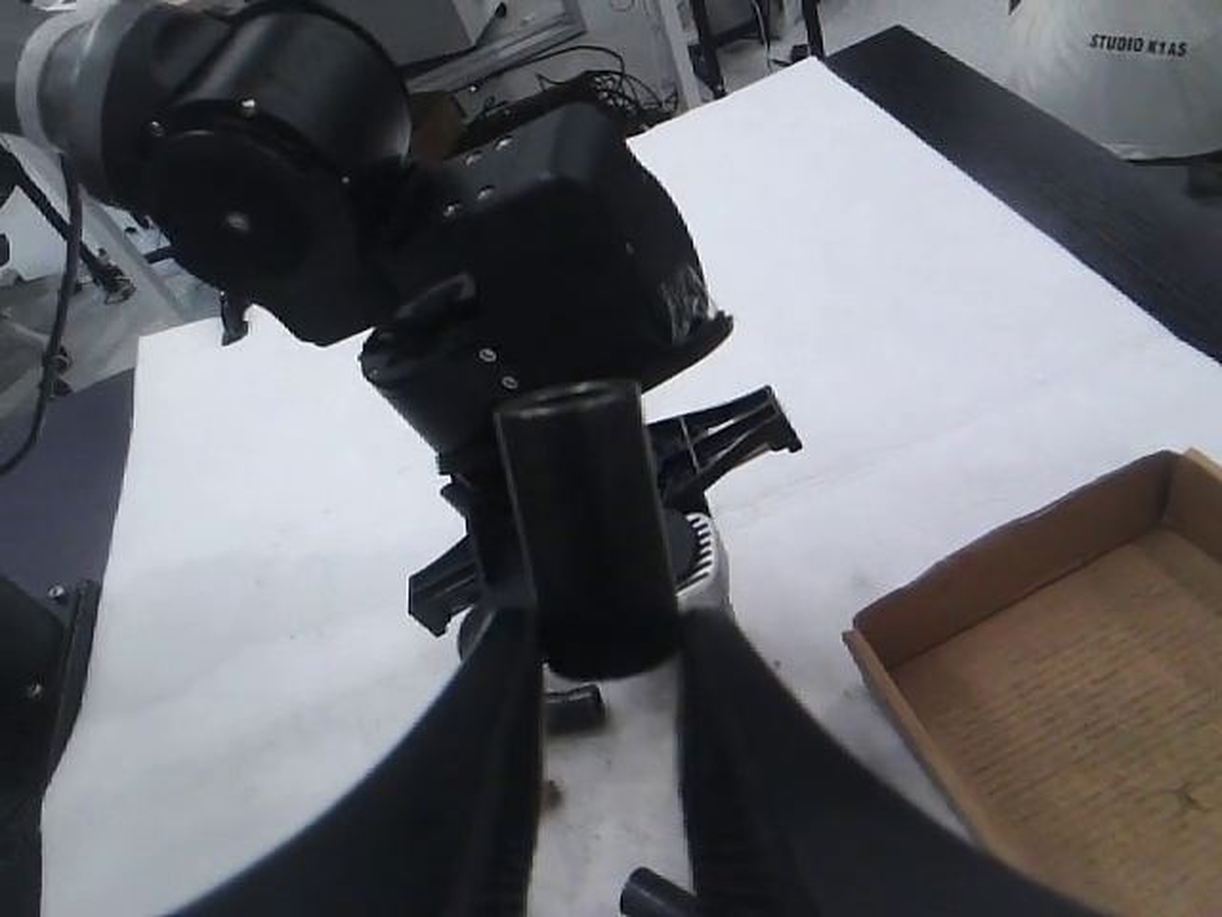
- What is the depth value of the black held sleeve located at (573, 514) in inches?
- about 4.4 inches
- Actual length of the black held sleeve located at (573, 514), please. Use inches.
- about 1.4 inches
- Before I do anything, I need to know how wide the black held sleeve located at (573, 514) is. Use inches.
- about 0.7 inches
